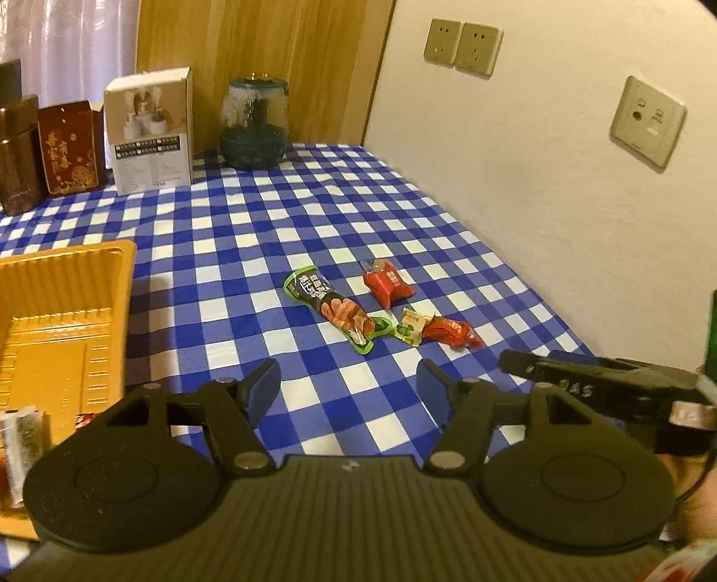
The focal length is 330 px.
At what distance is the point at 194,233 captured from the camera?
0.404m

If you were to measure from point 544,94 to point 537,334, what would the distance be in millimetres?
328

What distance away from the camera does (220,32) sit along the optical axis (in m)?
0.450

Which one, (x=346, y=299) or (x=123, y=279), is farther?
(x=346, y=299)

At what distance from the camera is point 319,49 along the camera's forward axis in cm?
56.1

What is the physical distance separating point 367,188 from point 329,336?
0.349m

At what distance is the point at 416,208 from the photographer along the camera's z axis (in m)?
0.558

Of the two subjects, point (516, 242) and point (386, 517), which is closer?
point (386, 517)

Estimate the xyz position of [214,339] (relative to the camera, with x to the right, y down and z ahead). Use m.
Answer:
(-0.125, 0.052, 0.292)

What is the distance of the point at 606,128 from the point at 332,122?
57.1 centimetres

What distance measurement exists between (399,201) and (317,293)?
0.304m

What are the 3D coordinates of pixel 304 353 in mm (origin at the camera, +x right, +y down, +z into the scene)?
(-40, 64, 299)

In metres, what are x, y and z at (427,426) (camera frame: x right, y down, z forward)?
(0.067, 0.121, 0.260)

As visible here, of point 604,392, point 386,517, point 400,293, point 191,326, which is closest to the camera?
point 386,517

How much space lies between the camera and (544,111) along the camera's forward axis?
1.173 ft

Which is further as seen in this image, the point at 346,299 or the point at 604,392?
the point at 346,299

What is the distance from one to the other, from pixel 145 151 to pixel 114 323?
349 millimetres

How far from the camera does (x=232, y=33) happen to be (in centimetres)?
46.2

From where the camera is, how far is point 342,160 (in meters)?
0.667

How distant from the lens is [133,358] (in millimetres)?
255

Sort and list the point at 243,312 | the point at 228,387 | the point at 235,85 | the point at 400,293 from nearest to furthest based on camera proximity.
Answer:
the point at 228,387 < the point at 243,312 < the point at 400,293 < the point at 235,85

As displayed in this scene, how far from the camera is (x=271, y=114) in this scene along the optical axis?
518 mm

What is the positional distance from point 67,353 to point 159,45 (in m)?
0.530
